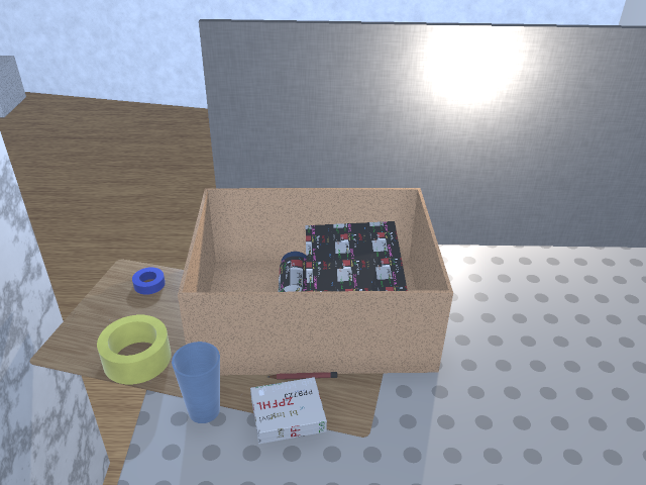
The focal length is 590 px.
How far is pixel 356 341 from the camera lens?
0.92m

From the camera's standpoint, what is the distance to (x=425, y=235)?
103.4cm

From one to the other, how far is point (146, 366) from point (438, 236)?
97.9 cm

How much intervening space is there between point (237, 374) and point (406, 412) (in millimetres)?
273

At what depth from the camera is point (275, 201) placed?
110.9 centimetres

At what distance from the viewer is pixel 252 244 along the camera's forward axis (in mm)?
1165

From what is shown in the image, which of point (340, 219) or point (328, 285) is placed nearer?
point (328, 285)

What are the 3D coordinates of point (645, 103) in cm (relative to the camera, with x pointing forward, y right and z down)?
(143.5, 78.2, -33.6)

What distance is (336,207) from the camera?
1121 mm

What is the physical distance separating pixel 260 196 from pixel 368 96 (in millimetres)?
478

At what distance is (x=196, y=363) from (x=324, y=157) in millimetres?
787

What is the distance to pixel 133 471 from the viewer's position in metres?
0.81

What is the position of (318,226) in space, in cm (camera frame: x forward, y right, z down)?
(107.3, -0.8, -2.8)

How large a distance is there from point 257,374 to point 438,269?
334mm

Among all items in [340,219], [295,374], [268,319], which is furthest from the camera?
[340,219]

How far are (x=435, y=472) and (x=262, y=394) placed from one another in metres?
0.27

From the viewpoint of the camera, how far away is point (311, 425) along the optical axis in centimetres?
85.1

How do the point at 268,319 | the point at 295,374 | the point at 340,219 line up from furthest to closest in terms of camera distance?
the point at 340,219
the point at 295,374
the point at 268,319

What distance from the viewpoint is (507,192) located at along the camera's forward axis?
1583 millimetres

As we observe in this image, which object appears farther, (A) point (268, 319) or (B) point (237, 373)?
(B) point (237, 373)

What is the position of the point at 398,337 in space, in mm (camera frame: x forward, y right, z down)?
(915, 116, 147)

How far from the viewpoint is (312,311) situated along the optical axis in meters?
0.88

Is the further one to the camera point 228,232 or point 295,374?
point 228,232
